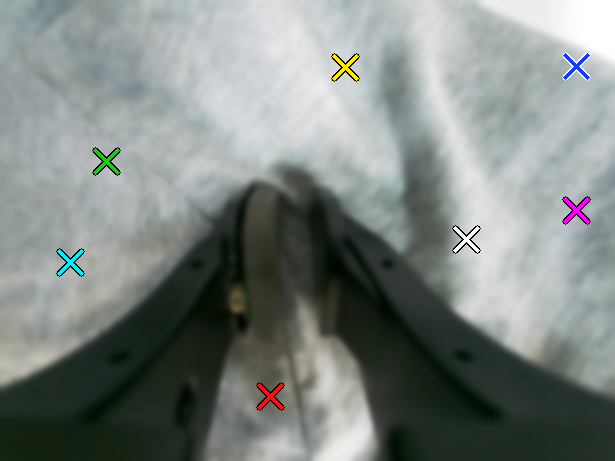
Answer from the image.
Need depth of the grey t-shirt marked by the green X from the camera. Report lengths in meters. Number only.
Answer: 0.109
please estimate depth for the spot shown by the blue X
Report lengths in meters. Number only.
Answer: 0.106
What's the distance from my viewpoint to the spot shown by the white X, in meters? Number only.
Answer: 0.103
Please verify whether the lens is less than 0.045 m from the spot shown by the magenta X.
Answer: no
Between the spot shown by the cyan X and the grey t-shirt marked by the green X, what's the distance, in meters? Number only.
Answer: 0.035
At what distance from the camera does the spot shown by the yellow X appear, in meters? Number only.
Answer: 0.108
